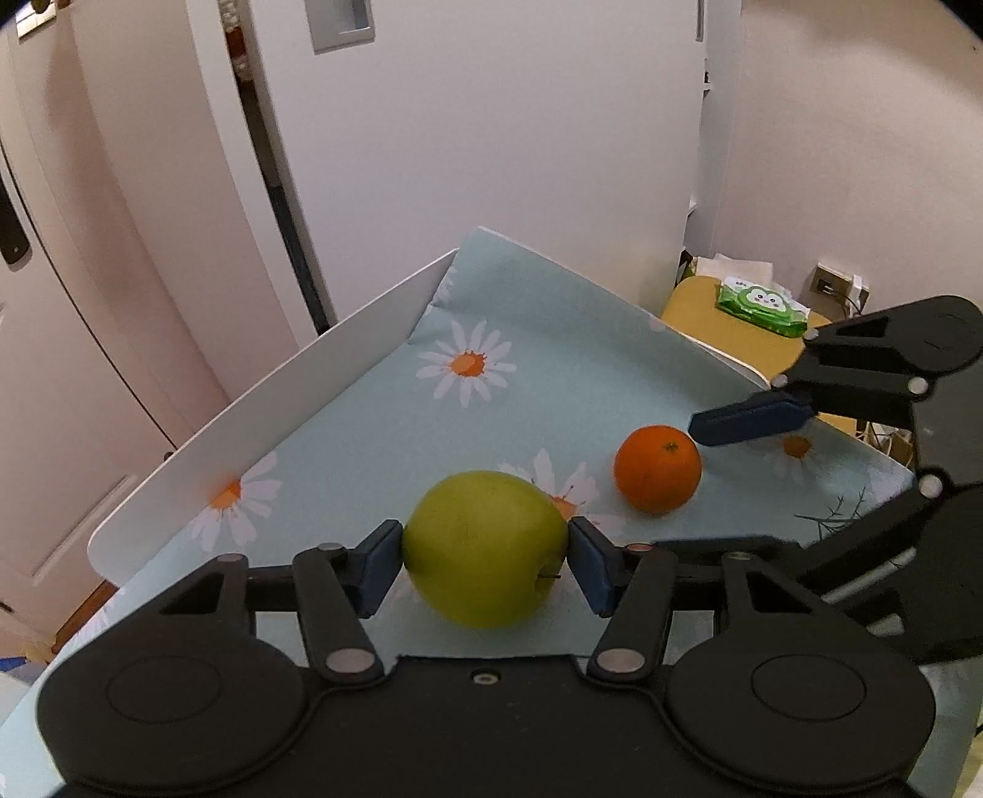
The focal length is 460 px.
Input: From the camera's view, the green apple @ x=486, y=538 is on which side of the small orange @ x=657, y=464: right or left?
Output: Left.
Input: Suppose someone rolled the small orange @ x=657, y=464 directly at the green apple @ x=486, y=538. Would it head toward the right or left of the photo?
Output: Left.
